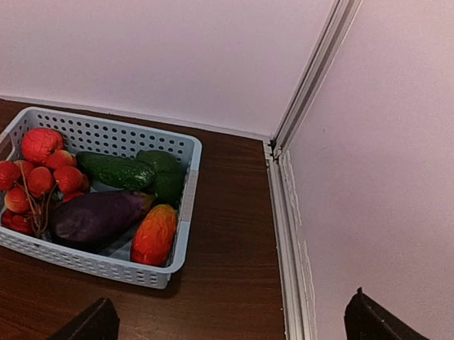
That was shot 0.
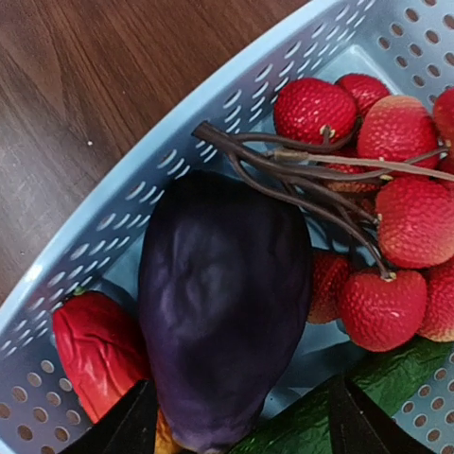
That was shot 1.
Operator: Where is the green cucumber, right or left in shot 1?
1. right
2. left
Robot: 1.
